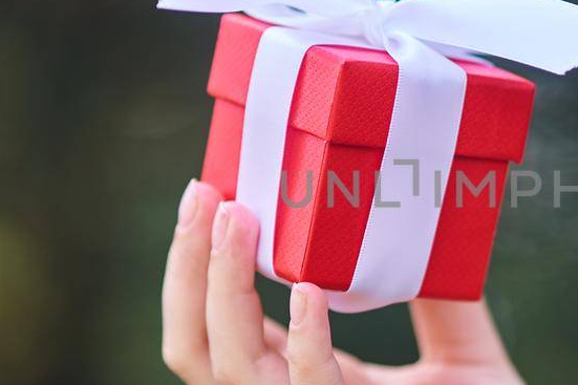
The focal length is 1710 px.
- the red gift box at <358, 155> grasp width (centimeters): 6.1
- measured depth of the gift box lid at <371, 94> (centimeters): 42.8
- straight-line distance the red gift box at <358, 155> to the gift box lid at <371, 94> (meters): 0.016
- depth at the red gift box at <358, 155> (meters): 0.434
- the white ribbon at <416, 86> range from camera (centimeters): 43.3
